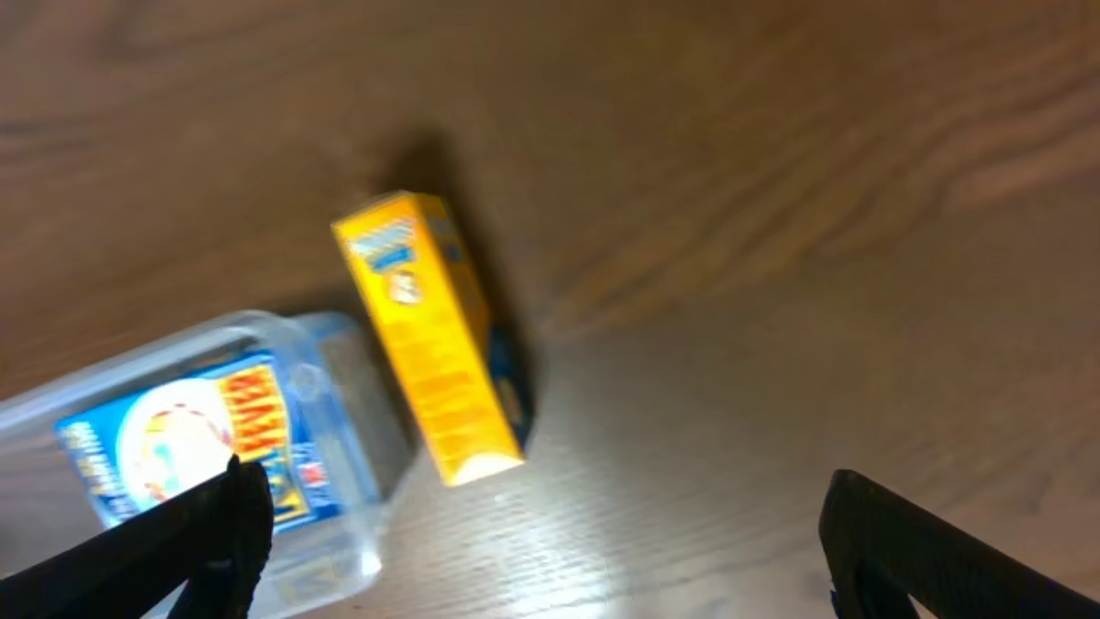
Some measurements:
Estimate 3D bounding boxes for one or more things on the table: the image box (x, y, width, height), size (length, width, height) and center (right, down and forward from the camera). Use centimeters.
1. yellow box: [333, 193, 198, 292], [14.1, 4.9, 5.8], [-5.4, 1.1, 29.6] cm

